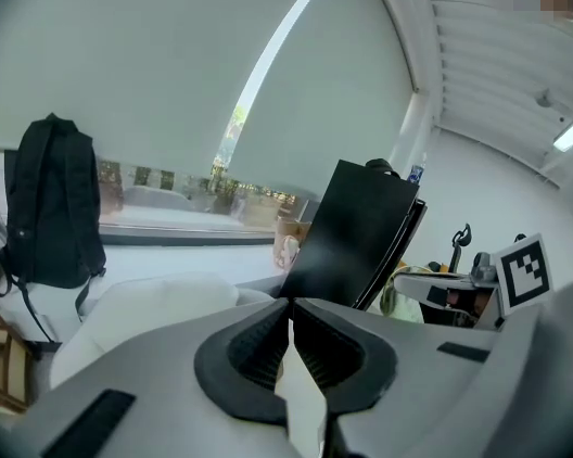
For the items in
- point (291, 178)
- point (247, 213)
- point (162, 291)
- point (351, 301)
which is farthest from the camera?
point (247, 213)

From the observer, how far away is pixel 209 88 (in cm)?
43.3

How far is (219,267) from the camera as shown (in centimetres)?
72.6

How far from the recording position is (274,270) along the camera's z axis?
0.883 meters

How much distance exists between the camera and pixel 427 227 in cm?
204.0

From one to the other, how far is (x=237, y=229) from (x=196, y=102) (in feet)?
2.425

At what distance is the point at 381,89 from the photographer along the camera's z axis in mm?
941

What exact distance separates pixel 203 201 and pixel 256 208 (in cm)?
41.6

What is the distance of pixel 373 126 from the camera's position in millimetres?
1111

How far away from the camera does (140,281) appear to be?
0.356 meters

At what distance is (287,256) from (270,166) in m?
0.484

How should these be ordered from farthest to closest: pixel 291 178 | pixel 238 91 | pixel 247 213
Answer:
pixel 247 213 → pixel 291 178 → pixel 238 91

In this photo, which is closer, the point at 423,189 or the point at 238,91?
the point at 238,91

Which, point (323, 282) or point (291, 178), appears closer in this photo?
point (323, 282)

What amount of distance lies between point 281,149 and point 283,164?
8.0cm

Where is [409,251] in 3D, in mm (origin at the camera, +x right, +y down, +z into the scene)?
(1921, 372, 2202)

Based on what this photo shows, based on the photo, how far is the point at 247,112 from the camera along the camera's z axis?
1.797 feet

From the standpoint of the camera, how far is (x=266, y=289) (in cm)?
84.3

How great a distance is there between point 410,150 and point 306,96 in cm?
159.2

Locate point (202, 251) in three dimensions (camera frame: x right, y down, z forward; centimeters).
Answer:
(-42.1, 11.5, 77.1)

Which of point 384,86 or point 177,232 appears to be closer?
point 177,232

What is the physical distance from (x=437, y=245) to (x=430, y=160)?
134.5 centimetres

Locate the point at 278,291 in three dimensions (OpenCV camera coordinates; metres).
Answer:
(-0.048, 0.369, 0.938)
